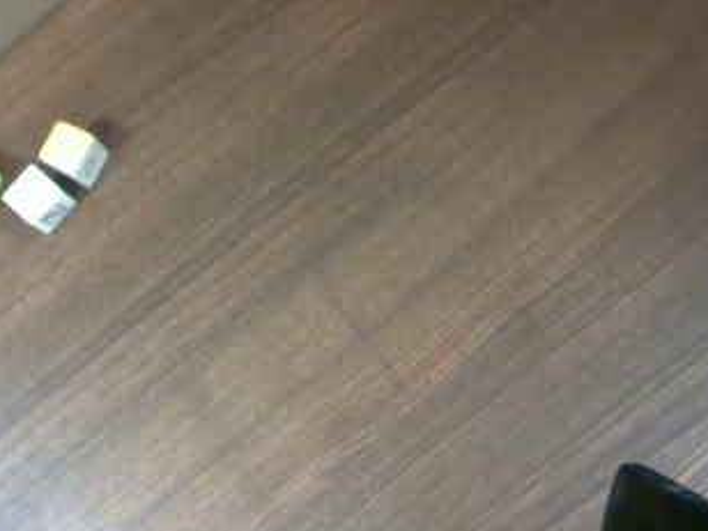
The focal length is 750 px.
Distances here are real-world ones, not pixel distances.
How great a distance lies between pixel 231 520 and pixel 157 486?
50 mm

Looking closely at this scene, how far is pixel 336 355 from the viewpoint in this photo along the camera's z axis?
46.8 centimetres

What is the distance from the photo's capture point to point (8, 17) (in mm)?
511

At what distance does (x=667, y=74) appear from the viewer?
501 millimetres

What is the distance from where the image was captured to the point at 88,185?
19.64 inches

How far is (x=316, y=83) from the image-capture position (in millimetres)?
513

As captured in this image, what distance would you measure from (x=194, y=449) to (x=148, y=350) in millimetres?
70

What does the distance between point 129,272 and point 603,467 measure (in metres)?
0.310

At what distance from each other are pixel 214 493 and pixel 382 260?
17.6 cm

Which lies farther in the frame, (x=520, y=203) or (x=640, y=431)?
(x=520, y=203)

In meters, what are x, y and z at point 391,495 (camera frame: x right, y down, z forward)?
(0.020, 0.133, 0.447)

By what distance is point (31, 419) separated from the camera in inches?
18.36

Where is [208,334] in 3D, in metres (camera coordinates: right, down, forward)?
(-0.095, 0.044, 0.475)

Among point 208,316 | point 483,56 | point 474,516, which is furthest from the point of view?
point 483,56

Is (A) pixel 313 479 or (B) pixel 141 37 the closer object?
(A) pixel 313 479

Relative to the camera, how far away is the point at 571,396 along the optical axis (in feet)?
1.497

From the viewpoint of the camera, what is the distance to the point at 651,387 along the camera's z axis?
0.456 meters

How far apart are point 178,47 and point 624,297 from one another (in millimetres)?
341

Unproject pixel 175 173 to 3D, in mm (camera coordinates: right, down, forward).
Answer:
(-124, -64, 503)

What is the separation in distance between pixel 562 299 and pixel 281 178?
19.1 cm

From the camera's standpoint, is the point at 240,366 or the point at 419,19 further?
the point at 419,19

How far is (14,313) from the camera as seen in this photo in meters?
0.484

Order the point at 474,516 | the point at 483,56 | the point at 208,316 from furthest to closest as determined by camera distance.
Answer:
the point at 483,56, the point at 208,316, the point at 474,516
